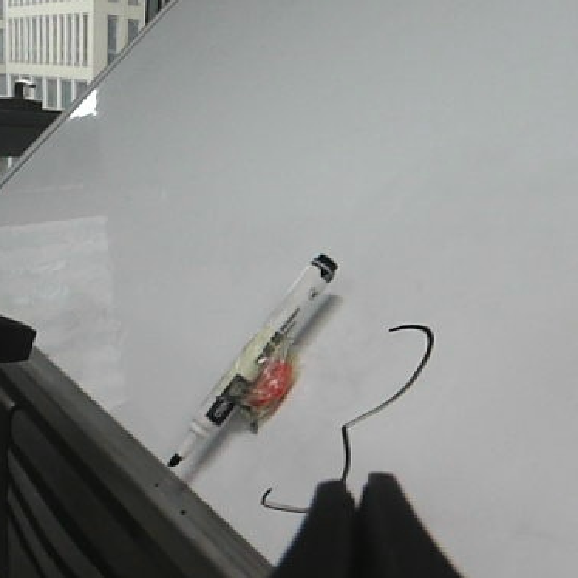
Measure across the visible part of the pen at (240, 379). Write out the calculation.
Real size ≈ 13.8 cm
Edge pixels: (174, 466), (332, 260)
Size in the image = √((332 − 174)² + (466 − 260)²) = 260 px
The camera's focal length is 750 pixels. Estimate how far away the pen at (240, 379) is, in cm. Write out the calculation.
Depth = focal length × real size / size in the image = 750 × 13.8 / 260 = 39.8 cm
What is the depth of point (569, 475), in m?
0.298
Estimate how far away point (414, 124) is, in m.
0.490
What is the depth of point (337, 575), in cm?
8.4
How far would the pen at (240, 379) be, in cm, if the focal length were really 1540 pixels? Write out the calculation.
Depth = focal length × real size / size in the image = 1540 × 13.8 / 260 = 81.7 cm
